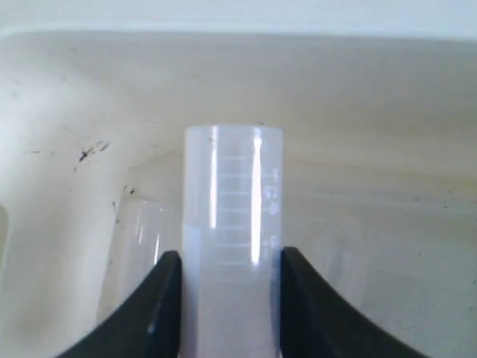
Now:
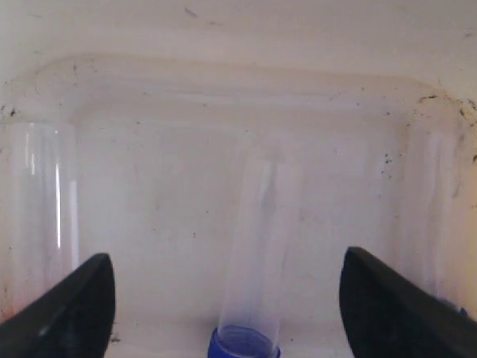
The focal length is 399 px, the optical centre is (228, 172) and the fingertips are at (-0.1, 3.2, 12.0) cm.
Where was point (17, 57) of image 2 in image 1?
[141, 149]
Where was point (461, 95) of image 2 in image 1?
out of view
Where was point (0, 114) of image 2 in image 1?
[122, 191]
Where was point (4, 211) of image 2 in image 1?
[113, 271]
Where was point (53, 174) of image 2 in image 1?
[155, 245]
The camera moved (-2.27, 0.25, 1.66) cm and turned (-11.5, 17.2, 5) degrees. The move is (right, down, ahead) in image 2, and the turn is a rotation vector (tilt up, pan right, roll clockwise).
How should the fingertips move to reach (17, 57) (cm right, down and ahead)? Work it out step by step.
Match in image 1: (141, 149)
Lens distortion: small, but the point shifts too little to triangulate reliably
Depth ≈ 18.7 cm
Right of the camera = (x - centre x) × depth / focal length = (17 - 228) × 18.7 / 399 = -9.9 cm
Down from the camera = (y - centre y) × depth / focal length = (57 - 172) × 18.7 / 399 = -5.4 cm
From the fingertips = (right, down, depth) - fingertips = (-9.9, -5.4, 18.7) - (-0.1, 3.2, 12.0) = (-9.8, -8.6, 6.7) cm
Is that point where the fingertips would close? no
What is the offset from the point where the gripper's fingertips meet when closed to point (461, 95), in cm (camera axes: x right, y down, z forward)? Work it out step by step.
Match in image 1: out of view, so can't triangulate
Depth ≈ 19.4 cm
Right of the camera = (x - centre x) × depth / focal length = (461 - 228) × 19.4 / 399 = 11.3 cm
Down from the camera = (y - centre y) × depth / focal length = (95 - 172) × 19.4 / 399 = -3.7 cm
From the fingertips = (right, down, depth) - fingertips = (11.3, -3.7, 19.4) - (-0.1, 3.2, 12.0) = (11.4, -6.9, 7.4) cm
Is that point where the fingertips would close? no
